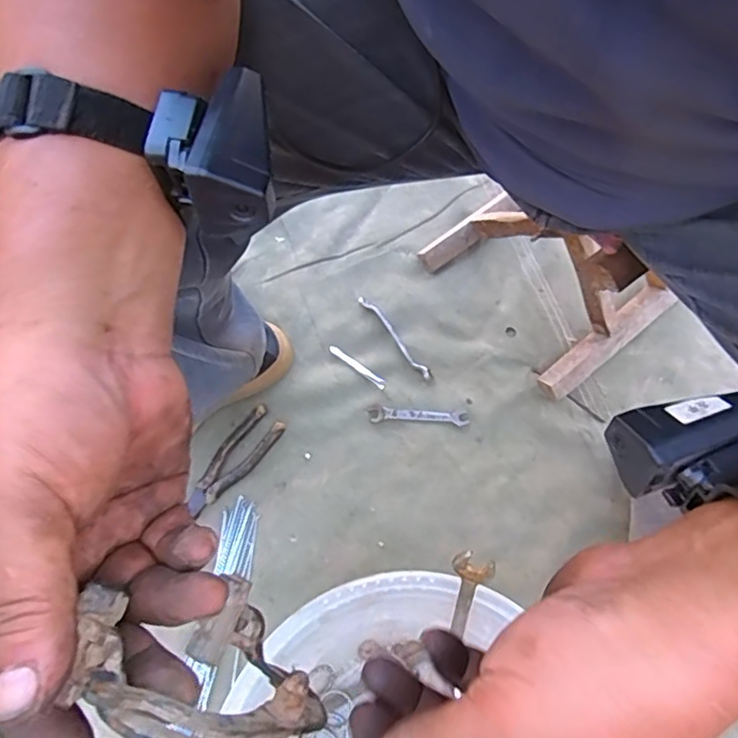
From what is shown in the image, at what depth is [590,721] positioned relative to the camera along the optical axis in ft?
0.577

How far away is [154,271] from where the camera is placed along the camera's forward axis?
0.240m

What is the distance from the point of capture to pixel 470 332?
0.766 metres

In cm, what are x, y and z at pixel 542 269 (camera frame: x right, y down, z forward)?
(23.1, -13.3, 78.3)

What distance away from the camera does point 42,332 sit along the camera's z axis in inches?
8.06

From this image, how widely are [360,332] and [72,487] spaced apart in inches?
23.05

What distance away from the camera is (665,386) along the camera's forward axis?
2.409 ft

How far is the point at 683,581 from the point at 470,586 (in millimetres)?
372

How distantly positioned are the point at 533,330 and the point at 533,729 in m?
0.628

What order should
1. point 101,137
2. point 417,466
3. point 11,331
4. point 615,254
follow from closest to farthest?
point 11,331, point 101,137, point 615,254, point 417,466

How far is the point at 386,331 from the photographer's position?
2.484 ft

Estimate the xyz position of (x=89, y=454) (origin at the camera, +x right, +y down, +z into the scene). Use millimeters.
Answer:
(-88, 27, 196)

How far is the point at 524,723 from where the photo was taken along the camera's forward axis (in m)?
0.177

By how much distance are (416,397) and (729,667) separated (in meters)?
0.560

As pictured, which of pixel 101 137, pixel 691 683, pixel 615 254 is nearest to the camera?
pixel 691 683

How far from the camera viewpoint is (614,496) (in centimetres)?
68.5

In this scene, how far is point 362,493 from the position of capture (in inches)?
27.55

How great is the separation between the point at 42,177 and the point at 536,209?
29.6cm

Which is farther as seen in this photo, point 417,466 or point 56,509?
point 417,466

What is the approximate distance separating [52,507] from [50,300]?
0.227ft

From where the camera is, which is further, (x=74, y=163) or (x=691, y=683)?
(x=74, y=163)

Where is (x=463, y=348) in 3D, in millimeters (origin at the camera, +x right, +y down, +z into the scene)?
(121, -27, 758)

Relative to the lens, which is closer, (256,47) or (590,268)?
(256,47)
